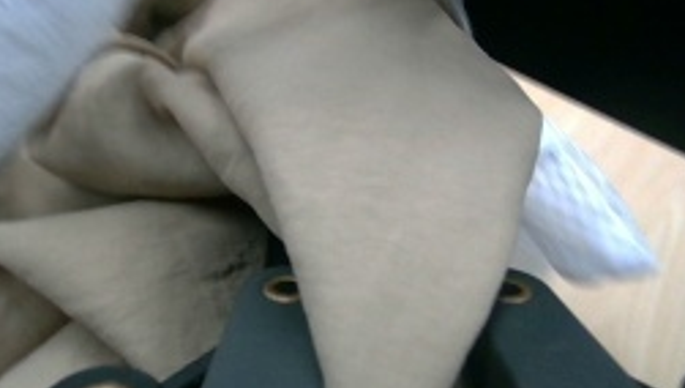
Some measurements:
What's the depth of pixel 495,291 in this frame?
=> About 7.3 cm.
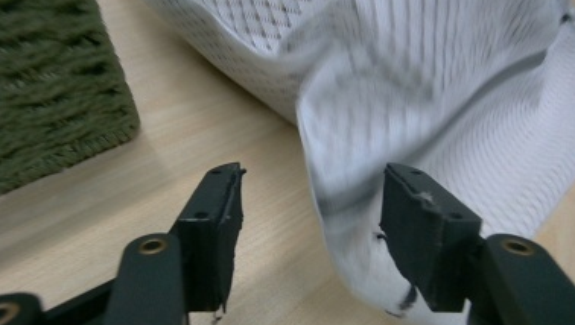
What's the depth of pixel 318,236 in this frame?
=> About 14.8 cm.
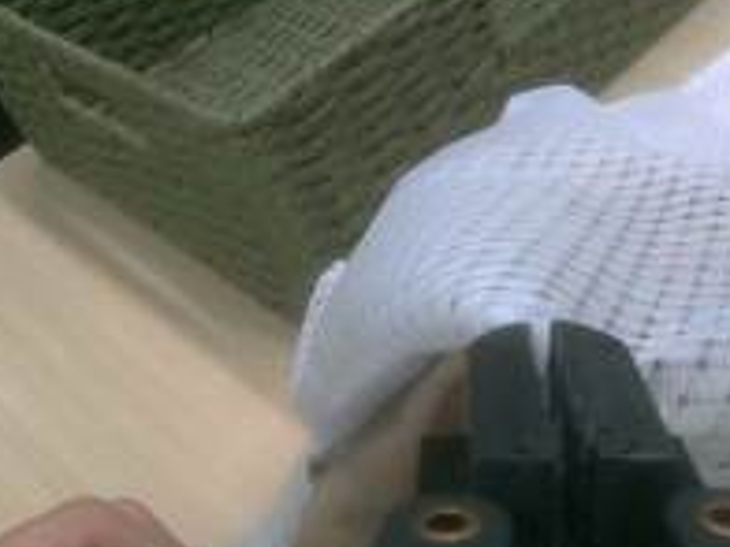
What's the depth of pixel 426,519 in this frame?
=> About 6.9 cm.
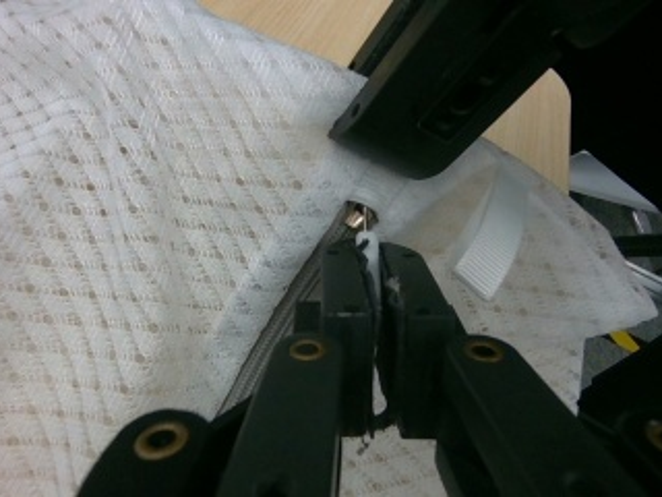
What's the depth of pixel 284,394 in this frame?
=> About 6.3 cm.
